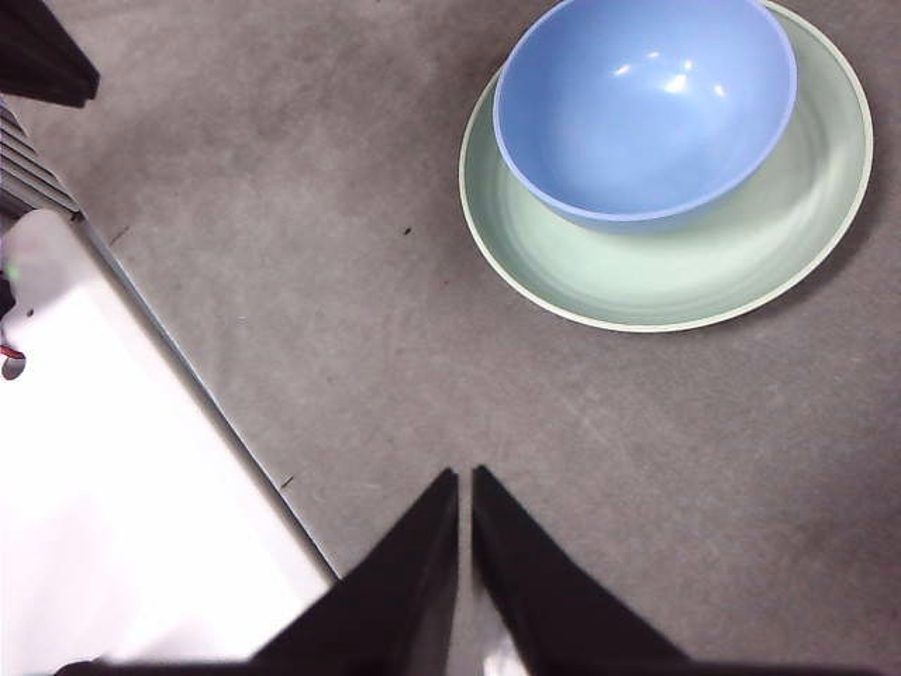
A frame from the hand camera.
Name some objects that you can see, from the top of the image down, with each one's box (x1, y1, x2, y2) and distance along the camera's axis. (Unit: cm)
- blue bowl: [494, 0, 797, 231]; 35.3 cm
- light green plate: [460, 3, 873, 332]; 30.9 cm

